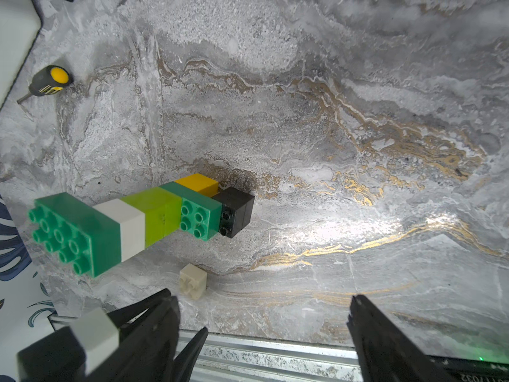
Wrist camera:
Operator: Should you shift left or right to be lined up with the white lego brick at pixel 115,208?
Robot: left
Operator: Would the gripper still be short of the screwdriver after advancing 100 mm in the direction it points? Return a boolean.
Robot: true
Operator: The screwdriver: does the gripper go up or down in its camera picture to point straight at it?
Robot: up
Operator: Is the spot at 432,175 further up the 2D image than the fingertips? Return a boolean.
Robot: true
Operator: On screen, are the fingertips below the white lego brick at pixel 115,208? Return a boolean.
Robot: true
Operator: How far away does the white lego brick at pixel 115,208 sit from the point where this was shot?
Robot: about 167 mm
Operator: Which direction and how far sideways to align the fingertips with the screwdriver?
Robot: left 299 mm
